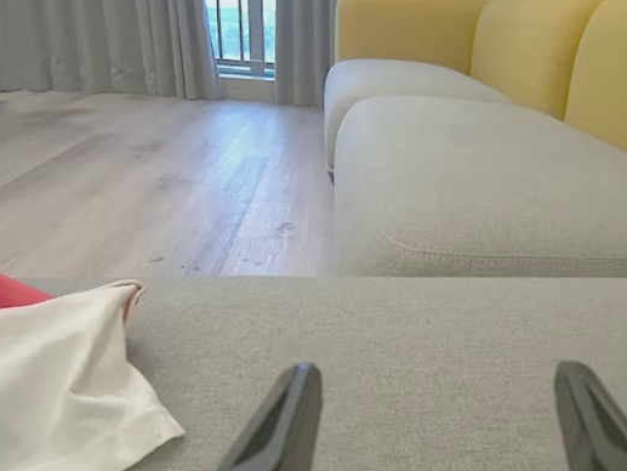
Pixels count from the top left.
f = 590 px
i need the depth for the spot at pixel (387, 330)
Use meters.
0.348
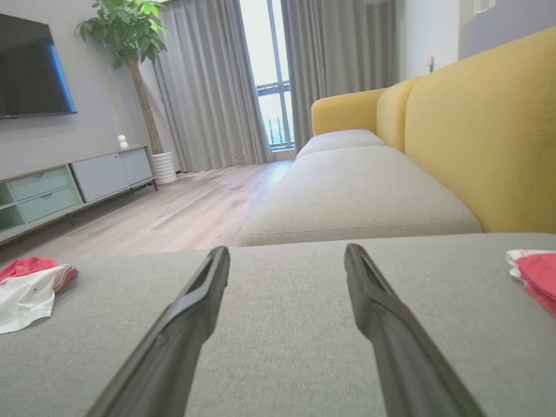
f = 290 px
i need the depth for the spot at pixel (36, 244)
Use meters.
1.983
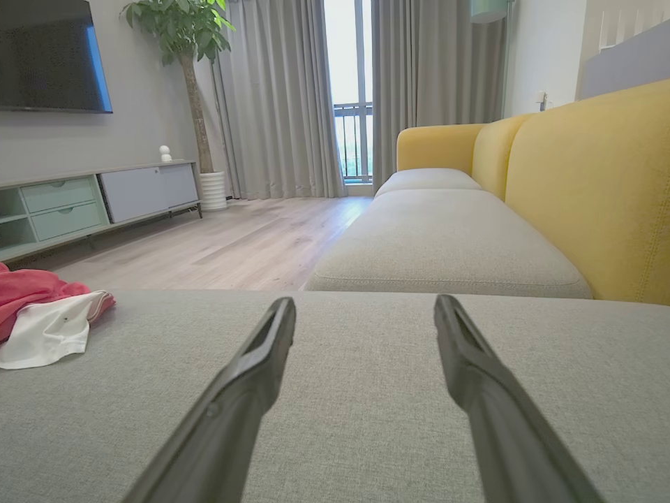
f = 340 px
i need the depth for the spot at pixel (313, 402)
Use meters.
0.274
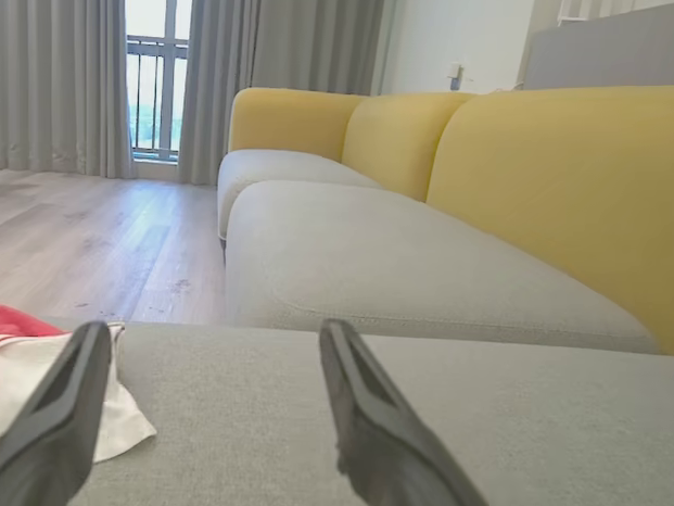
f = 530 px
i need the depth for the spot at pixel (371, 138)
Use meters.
2.448
